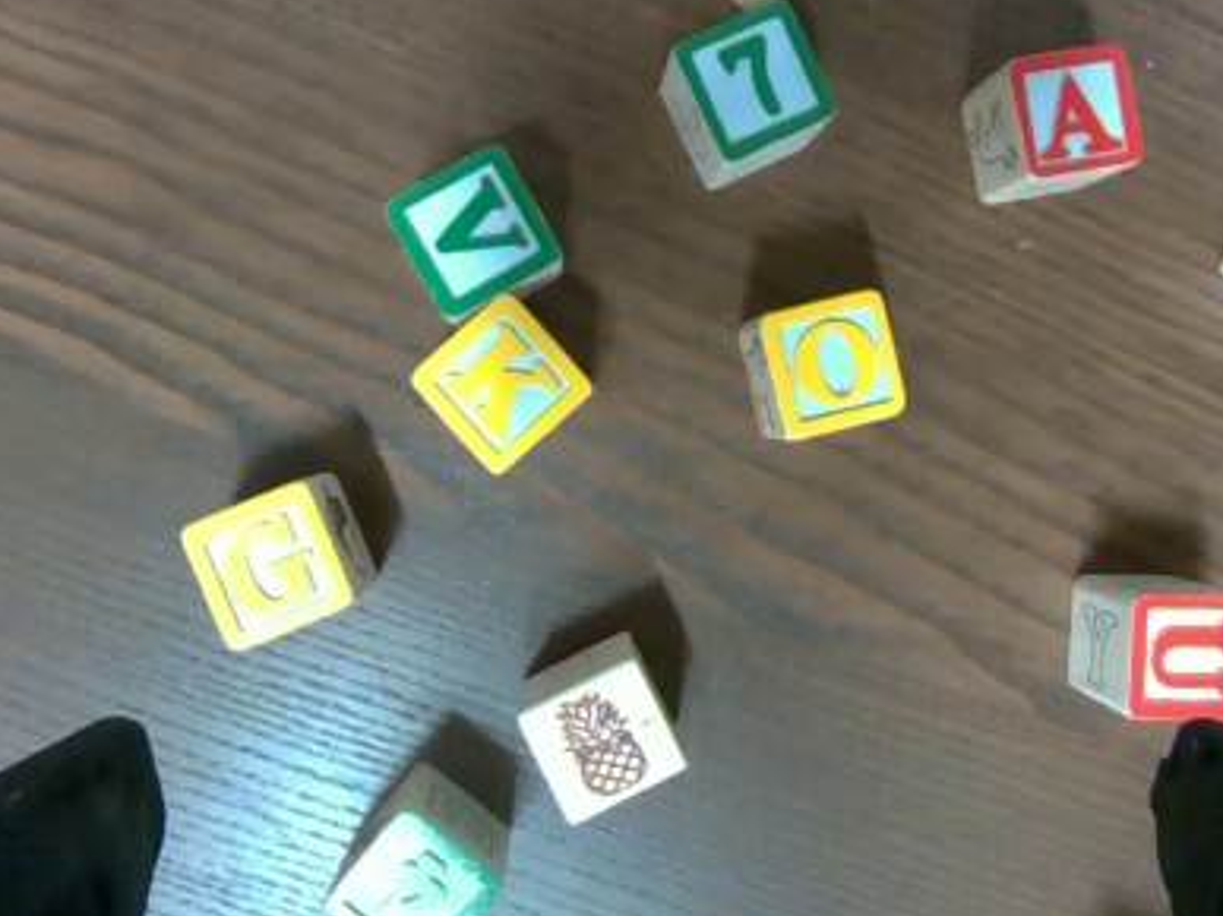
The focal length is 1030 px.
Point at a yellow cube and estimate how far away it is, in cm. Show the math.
Pixel: (504, 386)
Opposite edges: (450, 429), (552, 338)
Size in the image = sqrt((552 - 450)^2 + (429 - 338)^2) = 137 px
Actual size: about 3.0 cm
Depth = focal length * actual size / size in the image = 1030 * 3.0 / 137 = 22.6 cm
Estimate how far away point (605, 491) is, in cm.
26.3
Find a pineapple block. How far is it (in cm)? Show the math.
Pixel: (595, 718)
Opposite edges: (564, 661), (631, 797)
Size in the image = sqrt((631 - 564)^2 + (797 - 661)^2) = 152 px
Actual size: about 3.5 cm
Depth = focal length * actual size / size in the image = 1030 * 3.5 / 152 = 23.7 cm
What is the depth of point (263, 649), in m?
0.256
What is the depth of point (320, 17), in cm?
25.6
